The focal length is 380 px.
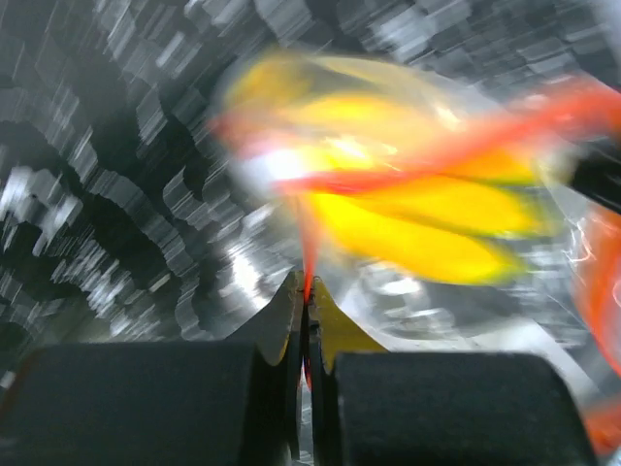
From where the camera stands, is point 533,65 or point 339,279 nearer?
point 339,279

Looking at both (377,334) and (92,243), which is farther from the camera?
(377,334)

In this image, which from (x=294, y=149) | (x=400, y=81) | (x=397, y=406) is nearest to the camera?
(x=397, y=406)

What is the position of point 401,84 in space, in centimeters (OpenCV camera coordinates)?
(8.1, -13.8, 34.2)

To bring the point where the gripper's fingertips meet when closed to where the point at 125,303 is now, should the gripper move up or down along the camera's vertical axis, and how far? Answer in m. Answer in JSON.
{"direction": "down", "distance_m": 0.027}

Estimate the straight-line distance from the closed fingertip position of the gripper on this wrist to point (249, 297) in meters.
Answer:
0.148

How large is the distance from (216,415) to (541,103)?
0.463 meters

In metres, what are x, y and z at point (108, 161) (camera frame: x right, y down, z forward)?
(-0.141, -0.052, 0.260)

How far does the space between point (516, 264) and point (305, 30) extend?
294 millimetres

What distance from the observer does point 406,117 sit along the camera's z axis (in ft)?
1.126

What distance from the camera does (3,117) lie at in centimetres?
24.2

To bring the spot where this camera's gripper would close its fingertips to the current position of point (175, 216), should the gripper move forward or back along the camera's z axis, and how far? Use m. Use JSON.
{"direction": "forward", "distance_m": 0.124}

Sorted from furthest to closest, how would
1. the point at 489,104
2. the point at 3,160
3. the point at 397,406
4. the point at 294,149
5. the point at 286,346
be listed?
the point at 489,104 → the point at 294,149 → the point at 3,160 → the point at 286,346 → the point at 397,406

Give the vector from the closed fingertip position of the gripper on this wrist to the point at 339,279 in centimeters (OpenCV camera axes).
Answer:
(2.4, 1.6, 16.4)

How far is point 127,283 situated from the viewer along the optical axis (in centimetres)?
26.1

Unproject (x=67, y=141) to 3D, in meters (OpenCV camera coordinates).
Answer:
(-0.165, -0.064, 0.253)

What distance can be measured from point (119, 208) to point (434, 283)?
26.4cm

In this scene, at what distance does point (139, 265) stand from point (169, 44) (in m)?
0.163

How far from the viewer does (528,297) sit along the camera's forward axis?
0.375 metres

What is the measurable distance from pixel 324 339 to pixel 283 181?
23.2cm

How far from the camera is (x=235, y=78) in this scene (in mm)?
291

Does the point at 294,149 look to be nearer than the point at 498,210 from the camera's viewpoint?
Yes

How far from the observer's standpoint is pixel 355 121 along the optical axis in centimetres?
33.0

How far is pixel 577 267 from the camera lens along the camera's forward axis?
0.384m

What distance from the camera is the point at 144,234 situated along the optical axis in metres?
0.266

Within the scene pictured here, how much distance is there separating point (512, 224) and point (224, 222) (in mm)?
283

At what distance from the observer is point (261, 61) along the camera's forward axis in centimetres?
29.8
